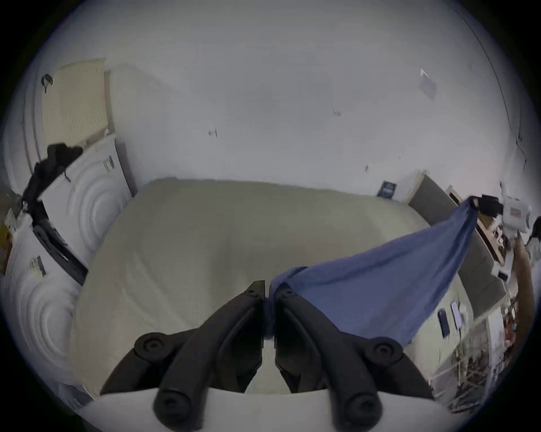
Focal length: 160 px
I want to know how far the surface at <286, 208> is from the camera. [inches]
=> 30.7 in
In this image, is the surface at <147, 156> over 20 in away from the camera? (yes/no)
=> Yes
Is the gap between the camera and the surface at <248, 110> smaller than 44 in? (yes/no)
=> Yes
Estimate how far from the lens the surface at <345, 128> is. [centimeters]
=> 75.1 cm
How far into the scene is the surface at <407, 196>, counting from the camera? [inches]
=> 42.5 in
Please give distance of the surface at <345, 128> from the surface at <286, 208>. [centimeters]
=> 57.0 cm
